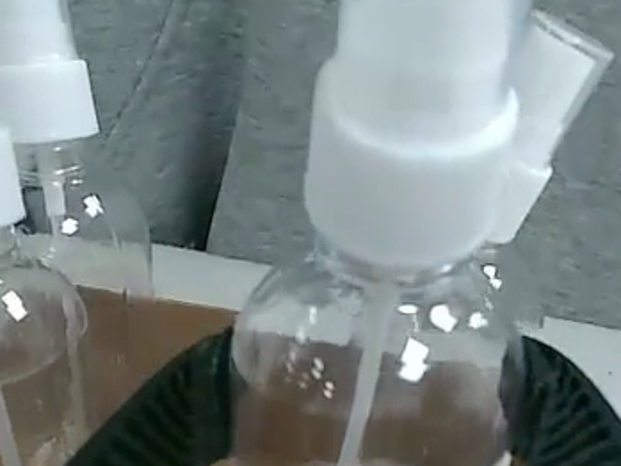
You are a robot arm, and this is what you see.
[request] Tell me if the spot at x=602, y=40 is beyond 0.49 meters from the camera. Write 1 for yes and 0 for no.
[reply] 0
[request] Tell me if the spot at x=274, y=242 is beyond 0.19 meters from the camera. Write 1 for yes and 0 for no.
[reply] 1
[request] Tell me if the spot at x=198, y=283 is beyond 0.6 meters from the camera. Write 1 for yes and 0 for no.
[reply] 0
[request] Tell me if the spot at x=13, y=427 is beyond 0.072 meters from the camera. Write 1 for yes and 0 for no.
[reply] 1
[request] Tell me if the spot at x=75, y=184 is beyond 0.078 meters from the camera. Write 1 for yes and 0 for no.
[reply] 1
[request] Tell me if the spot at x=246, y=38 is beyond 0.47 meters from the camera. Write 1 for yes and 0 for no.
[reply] 0
